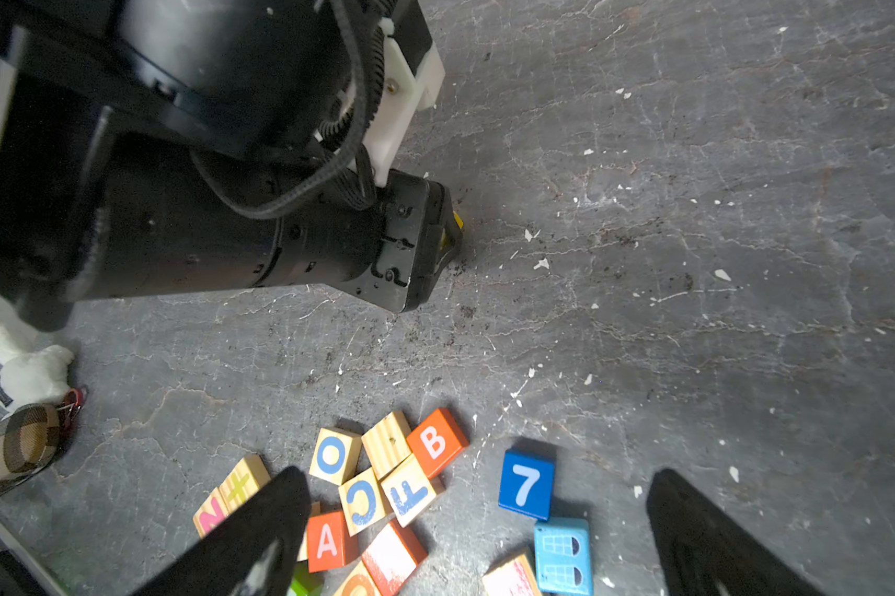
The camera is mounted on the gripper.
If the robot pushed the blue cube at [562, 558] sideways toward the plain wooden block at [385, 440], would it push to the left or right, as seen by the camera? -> left
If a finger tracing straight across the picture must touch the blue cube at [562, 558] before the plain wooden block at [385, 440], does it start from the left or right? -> right
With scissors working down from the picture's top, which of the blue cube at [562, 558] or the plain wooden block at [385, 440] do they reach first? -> the plain wooden block
